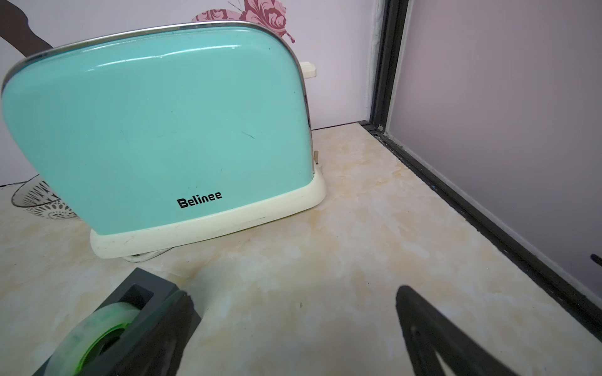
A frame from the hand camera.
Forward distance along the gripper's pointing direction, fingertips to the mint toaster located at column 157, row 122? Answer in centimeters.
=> In the gripper's forward direction, the gap from the tips to the mint toaster measures 12 cm.
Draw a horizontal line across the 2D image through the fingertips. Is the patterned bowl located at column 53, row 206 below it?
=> No.
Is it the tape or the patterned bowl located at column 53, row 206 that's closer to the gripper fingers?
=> Given the tape and the patterned bowl, the closer one to the gripper is the tape.
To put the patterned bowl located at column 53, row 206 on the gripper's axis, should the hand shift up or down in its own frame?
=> In the tool frame, the vertical direction toward the patterned bowl located at column 53, row 206 is down.
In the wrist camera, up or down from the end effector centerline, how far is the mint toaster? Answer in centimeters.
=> In the gripper frame, the vertical correction needed to align with the mint toaster is 5 cm up.
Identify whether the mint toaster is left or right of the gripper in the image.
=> Compared with the jaws, the mint toaster is off to the left.
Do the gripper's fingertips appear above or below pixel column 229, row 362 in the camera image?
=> In the camera image, the gripper's fingertips are above pixel column 229, row 362.
